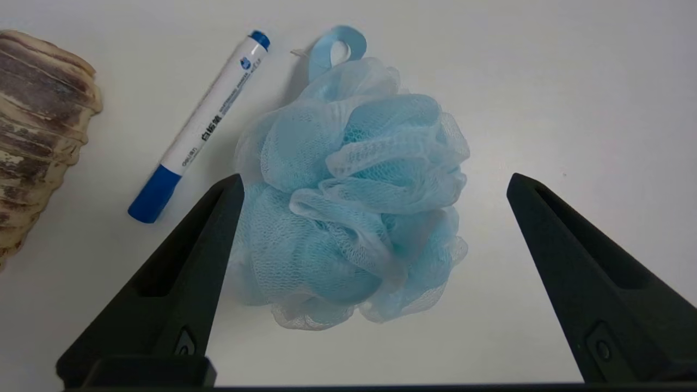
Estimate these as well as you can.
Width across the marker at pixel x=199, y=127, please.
1.9 centimeters

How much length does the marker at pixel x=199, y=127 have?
15.5 centimeters

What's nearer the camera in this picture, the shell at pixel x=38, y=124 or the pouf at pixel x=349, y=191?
The pouf

